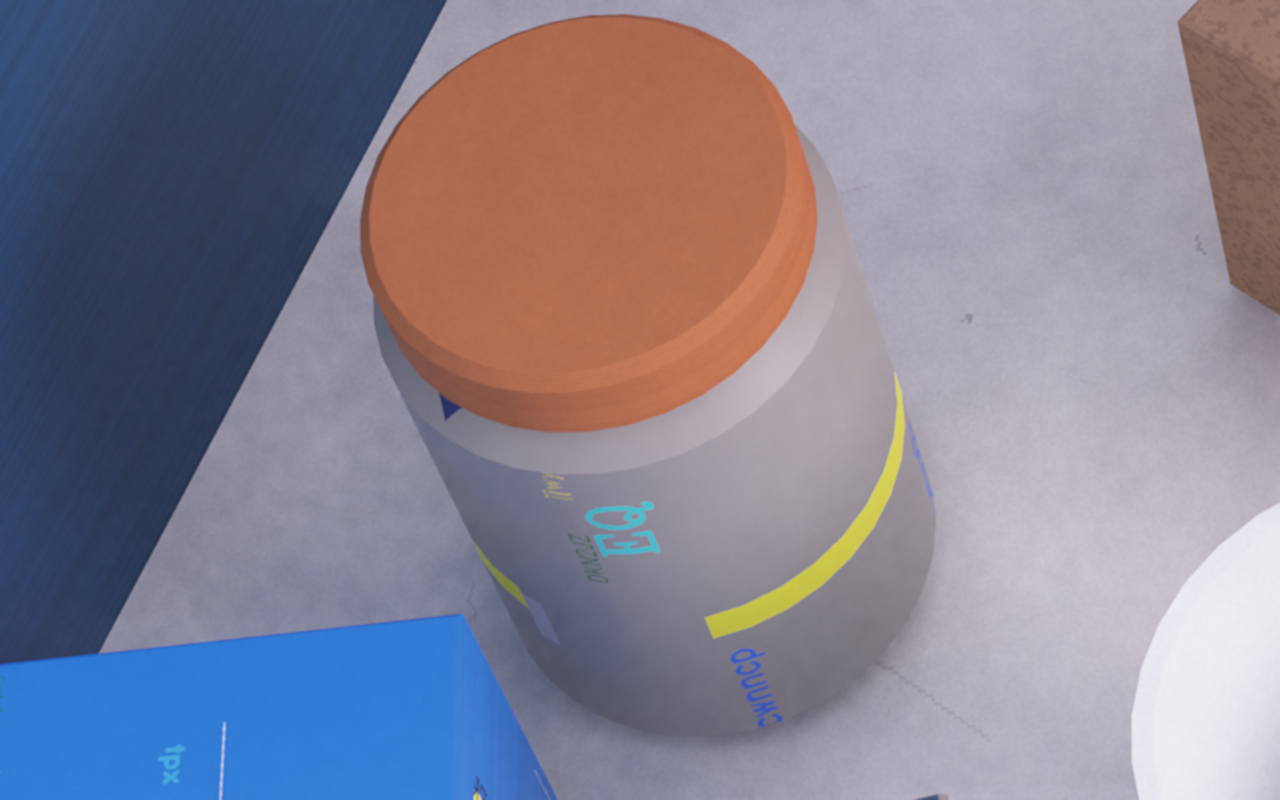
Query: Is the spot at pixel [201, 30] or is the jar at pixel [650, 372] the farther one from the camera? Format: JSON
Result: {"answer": "spot at pixel [201, 30]"}
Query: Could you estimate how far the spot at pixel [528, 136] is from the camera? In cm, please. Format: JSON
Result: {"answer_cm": 68.0}
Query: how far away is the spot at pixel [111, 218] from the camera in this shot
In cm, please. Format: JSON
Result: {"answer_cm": 74.7}
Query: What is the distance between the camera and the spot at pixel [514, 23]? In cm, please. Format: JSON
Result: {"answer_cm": 83.1}
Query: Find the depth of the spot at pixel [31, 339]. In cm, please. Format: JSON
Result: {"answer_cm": 73.4}
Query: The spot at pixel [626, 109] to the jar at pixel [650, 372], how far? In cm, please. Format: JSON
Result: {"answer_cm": 4.5}
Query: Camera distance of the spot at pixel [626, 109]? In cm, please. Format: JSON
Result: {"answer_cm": 67.8}
